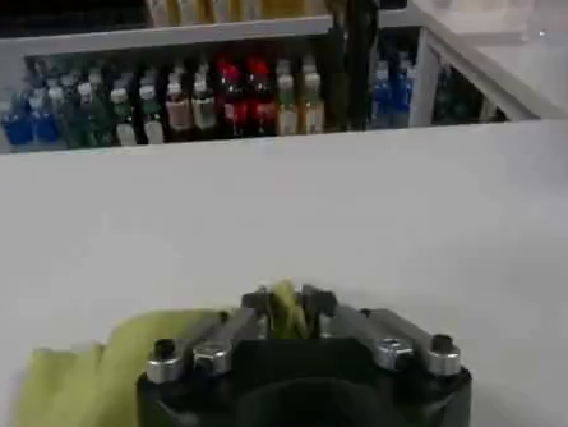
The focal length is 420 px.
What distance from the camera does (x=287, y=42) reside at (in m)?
1.201

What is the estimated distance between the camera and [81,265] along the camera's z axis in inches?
10.03

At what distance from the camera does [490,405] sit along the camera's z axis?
6.87 inches

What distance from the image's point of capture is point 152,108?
1.105 metres

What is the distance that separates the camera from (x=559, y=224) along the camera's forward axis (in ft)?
0.857

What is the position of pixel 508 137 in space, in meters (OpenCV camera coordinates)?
(0.186, -0.063, 0.350)

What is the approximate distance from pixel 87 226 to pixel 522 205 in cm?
29.1

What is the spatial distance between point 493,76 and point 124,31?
0.810 m

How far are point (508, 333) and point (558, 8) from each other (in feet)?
1.822

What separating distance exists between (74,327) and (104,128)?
1.026 meters

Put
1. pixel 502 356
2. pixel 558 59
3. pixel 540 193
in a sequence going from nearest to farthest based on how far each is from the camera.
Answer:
pixel 502 356, pixel 540 193, pixel 558 59

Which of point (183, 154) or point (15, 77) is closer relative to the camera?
point (183, 154)

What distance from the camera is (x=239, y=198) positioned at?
0.987 ft

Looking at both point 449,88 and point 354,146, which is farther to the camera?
point 449,88

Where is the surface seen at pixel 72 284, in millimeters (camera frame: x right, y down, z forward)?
(-123, 41, 242)

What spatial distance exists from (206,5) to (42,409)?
3.268 feet

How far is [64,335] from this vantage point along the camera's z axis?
0.213 meters

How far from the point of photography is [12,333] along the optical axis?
8.53 inches

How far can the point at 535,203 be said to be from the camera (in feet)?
0.914

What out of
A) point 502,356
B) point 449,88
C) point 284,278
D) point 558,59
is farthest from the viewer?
point 449,88

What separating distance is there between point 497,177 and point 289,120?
865 mm

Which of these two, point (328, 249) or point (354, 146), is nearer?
point (328, 249)

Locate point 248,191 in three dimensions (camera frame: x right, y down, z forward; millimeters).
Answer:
(-26, -16, 308)
